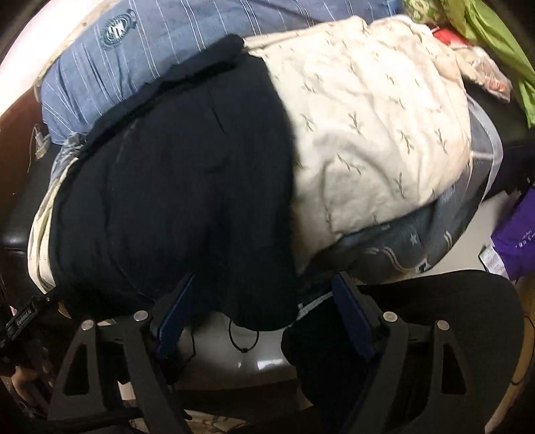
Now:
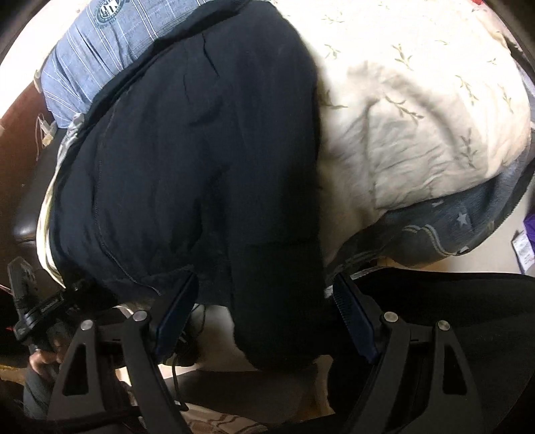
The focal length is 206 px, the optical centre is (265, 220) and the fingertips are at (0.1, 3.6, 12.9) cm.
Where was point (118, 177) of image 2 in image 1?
[135, 202]
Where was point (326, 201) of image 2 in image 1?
[296, 227]
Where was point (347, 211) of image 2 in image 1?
[310, 234]
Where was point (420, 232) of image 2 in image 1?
[379, 253]
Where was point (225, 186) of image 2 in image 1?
[228, 217]
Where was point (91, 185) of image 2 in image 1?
[104, 205]
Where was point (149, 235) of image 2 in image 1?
[162, 251]
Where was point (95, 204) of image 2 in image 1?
[109, 222]
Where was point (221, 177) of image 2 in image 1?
[224, 209]
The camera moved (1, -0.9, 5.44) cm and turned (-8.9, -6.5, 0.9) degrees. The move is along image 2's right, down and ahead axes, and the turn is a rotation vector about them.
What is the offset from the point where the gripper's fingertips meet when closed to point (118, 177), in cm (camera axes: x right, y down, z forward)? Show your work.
Match in image 1: (135, 202)
Lens distortion: too large to triangulate
Depth ~ 14.5 cm
Right of the camera ~ -13.0 cm
Down from the camera ~ -3.8 cm
Offset = (right, down, depth) - fingertips = (-13.0, -3.8, 14.5) - (0.1, 3.6, 12.9) = (-13.1, -7.4, 1.6) cm
If I closed now, would that point be between the fingertips? no
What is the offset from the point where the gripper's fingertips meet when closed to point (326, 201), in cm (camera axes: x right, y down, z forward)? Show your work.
Match in image 1: (296, 227)
Lens distortion: small
Without the rotation = (296, 227) rotated by (8.9, 6.5, -0.9) degrees = (321, 194)
Shift in y = 194 - 201 = -7 px, too small to triangulate
Depth ~ 11.1 cm
Right of the camera = (x - centre x) * depth / focal length = (326 - 265) * 11.1 / 206 = 3.3 cm
Down from the camera = (y - centre y) * depth / focal length = (201 - 220) * 11.1 / 206 = -1.0 cm
Offset = (right, down, depth) - fingertips = (3.3, -1.0, 11.1) - (0.1, 3.6, 12.9) = (3.2, -4.6, -1.8) cm
If I closed now, would that point be between the fingertips? no
